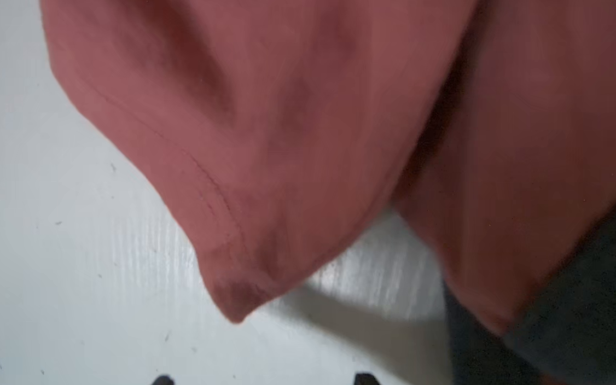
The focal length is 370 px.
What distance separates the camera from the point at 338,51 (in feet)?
0.276

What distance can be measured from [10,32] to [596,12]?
0.193 meters

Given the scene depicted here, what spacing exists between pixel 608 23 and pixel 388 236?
0.188 feet

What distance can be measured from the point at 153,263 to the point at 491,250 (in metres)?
0.112

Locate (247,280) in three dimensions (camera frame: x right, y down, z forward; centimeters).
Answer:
(-1.7, 2.3, 10.2)

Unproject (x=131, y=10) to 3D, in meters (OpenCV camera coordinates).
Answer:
(-0.048, -0.046, 0.093)

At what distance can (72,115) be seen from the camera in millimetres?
135

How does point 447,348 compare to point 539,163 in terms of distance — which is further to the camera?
point 447,348

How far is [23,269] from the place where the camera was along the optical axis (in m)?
0.172

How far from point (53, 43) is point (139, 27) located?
1.30 inches

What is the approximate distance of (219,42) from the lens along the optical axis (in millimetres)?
94

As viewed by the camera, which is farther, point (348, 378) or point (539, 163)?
point (348, 378)

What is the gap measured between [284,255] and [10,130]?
149mm

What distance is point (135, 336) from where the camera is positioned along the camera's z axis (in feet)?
0.485

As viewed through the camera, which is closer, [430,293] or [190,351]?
[430,293]

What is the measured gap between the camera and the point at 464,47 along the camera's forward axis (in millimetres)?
79

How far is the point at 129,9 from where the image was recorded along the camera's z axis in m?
0.093

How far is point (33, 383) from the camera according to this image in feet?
0.632

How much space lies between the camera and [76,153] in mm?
138

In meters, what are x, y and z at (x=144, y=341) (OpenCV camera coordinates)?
(-0.069, 0.059, 0.147)

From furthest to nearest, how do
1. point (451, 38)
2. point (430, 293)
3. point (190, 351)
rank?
point (190, 351)
point (430, 293)
point (451, 38)

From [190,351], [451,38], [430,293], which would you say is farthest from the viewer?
[190,351]

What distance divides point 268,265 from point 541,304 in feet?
0.199
